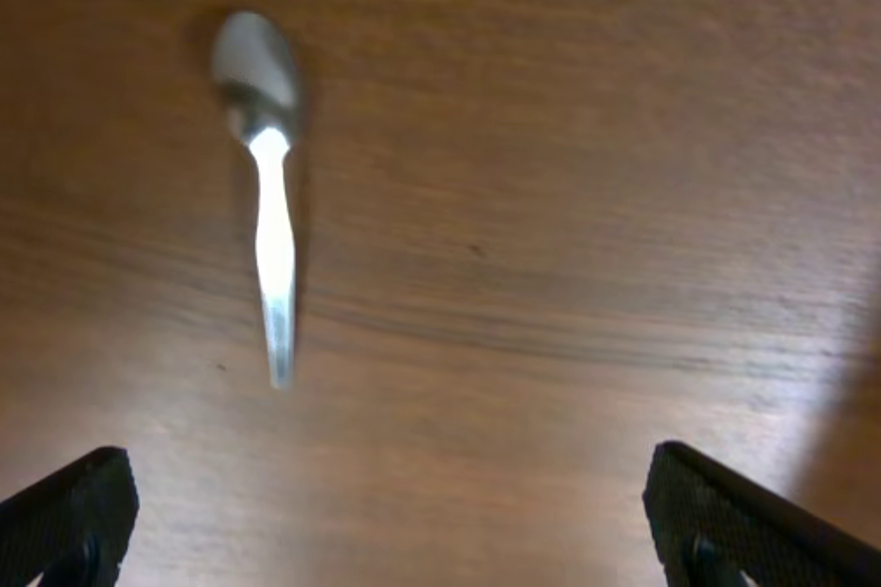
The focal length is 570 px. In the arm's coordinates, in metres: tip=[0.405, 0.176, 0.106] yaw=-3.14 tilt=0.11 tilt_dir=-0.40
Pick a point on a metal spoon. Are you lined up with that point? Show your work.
Metal spoon: at (256, 74)
Going straight down, the gripper lands at: (427, 240)
Gap right in the picture ≈ -0.055 m
Gap up in the picture ≈ 0.055 m
Picture right, in the arm's axes = (cos(yaw), sin(yaw)) = (cos(-3.14), sin(-3.14)) = (-1.000, -0.002)
Picture up, in the arm's axes = (-sin(yaw), cos(yaw)) = (0.002, -1.000)
Move = gap right × picture right + gap up × picture up = -0.055 × (-1.000, -0.002) + 0.055 × (0.002, -1.000) = (0.055, -0.055) m
New position = tip + move = (0.405, 0.176) + (0.055, -0.055) = (0.460, 0.121) m
Distance to move = √(0.055² + (-0.055)²) = 0.078 m
Lined up (within 0.02 m)? 0.078 ≥ 0.02, so no
